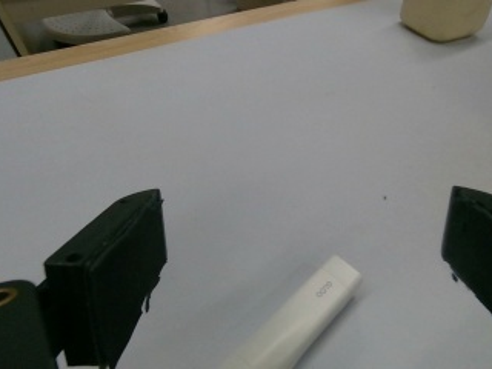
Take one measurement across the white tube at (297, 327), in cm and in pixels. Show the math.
Actual size ≈ 2.0 cm
Edges: (280, 310), (311, 341)
Apparent size = √((311 - 280)² + (341 - 310)²) = 44 px
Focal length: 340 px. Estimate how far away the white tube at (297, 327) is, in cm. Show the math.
Distance = focal length · actual size / apparent size = 340 · 2.0 / 44 = 15.5 cm
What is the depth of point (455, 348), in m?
0.165
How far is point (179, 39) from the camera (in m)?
0.435
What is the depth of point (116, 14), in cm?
172.3
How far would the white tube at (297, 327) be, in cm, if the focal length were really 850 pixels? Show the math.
Distance = focal length · actual size / apparent size = 850 · 2.0 / 44 = 38.6 cm
